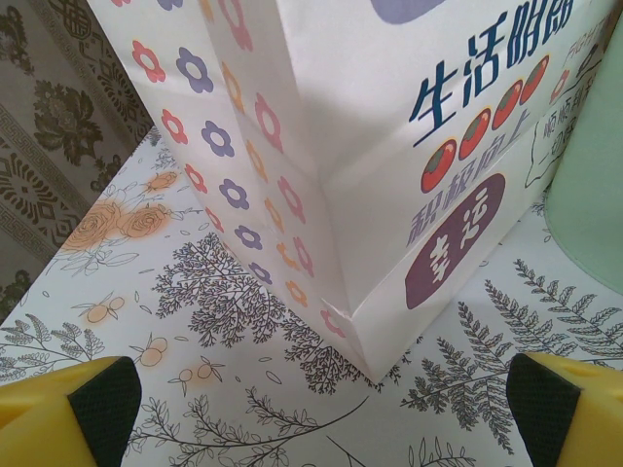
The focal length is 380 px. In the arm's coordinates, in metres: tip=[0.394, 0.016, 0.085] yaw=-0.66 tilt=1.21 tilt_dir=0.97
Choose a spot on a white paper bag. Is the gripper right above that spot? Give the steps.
White paper bag: at (388, 195)
Going straight down, the gripper lands at: (349, 447)
Error right in the image ≈ 0.022 m
Error up in the image ≈ 0.032 m
Image right, in the arm's axes = (cos(yaw), sin(yaw)) = (cos(-0.66), sin(-0.66)) = (0.790, -0.613)
Image up, in the arm's axes = (-sin(yaw), cos(yaw)) = (0.613, 0.790)
Move = error right · image right + error up · image up = 0.022 · (0.790, -0.613) + 0.032 · (0.613, 0.790) = (0.037, 0.012) m
New position = tip + move = (0.394, 0.016) + (0.037, 0.012) = (0.431, 0.028) m
Distance to move = √(0.037² + 0.012²) = 0.039 m
Lined up (within 0.02 m)? 0.039 ≥ 0.02, so no
